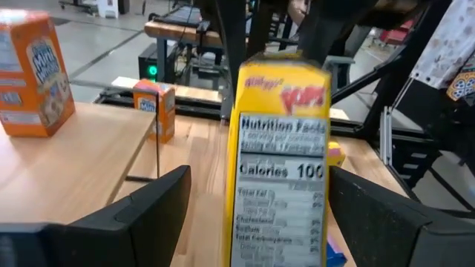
Moving straight along its axis, the tool tip reaches the level of the orange box @ (37, 103) after 14.7 centimeters.
Compared with the fingertips, the yellow cereal box @ (274, 236) sits off to the side by 0.4 centimeters to the right.
To aim directly at the yellow cereal box @ (274, 236), the end effector must shift, in its own camera frame, down.
To line the gripper up with the orange box @ (37, 103), it needs to move 22.0 centimeters to the left.
In the end effector frame, the vertical misalignment between the approach axis and the orange box @ (37, 103) is 0.2 centimeters up.
